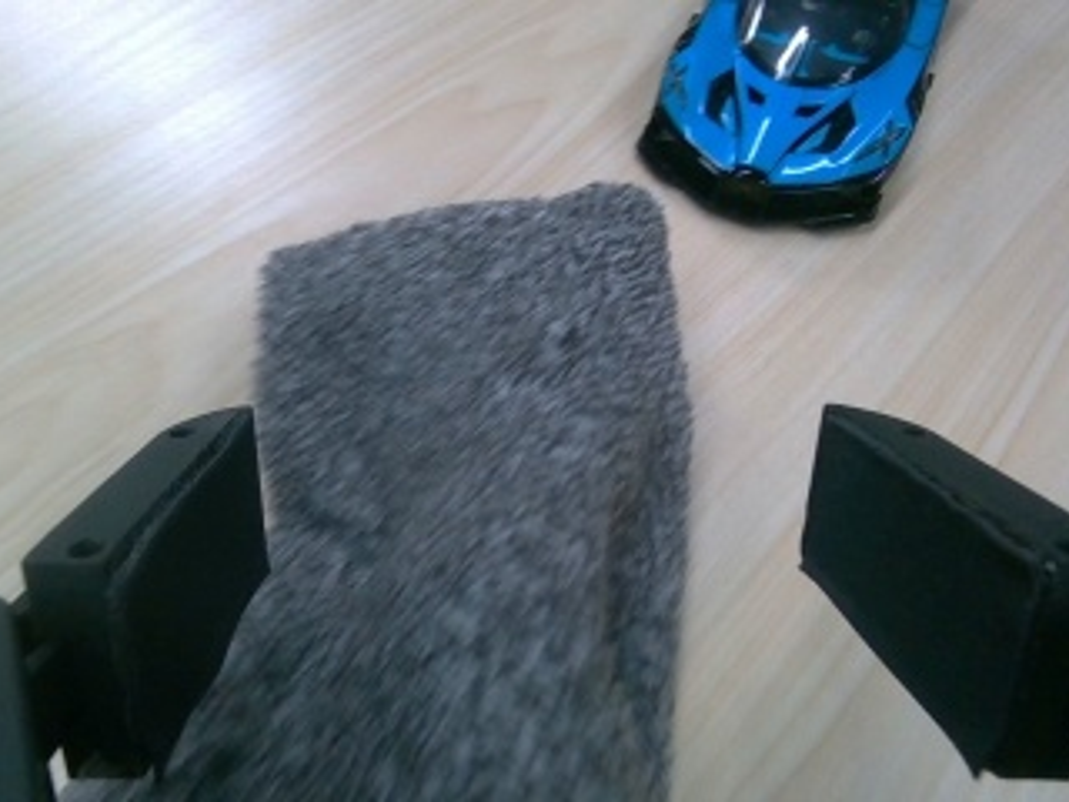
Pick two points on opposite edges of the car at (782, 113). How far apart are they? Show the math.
Real size ≈ 6.7 cm
Opposite edges: (653, 113), (917, 113)
Size in the image = 917 - 653 = 264 px
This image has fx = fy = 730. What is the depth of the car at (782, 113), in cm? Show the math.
Depth = focal length · real size / size in the image = 730 · 6.7 / 264 = 18.5 cm
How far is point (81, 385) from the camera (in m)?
0.178
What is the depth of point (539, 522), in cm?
13.3
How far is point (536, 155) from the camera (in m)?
0.214
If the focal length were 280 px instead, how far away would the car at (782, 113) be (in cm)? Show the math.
Depth = focal length · real size / size in the image = 280 · 6.7 / 264 = 7.1 cm
